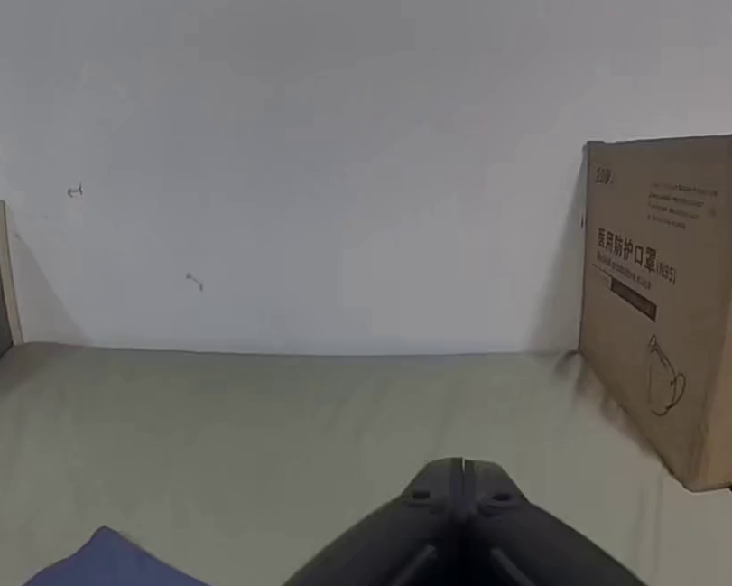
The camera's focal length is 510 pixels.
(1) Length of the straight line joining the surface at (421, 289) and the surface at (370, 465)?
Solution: approximately 520 millimetres
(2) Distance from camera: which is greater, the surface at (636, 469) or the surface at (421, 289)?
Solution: the surface at (421, 289)
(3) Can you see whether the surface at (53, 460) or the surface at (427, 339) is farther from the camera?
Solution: the surface at (427, 339)
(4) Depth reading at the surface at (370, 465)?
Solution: approximately 750 millimetres
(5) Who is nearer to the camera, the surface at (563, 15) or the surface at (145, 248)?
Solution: the surface at (563, 15)
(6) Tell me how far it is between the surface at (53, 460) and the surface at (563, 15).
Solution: approximately 1334 millimetres
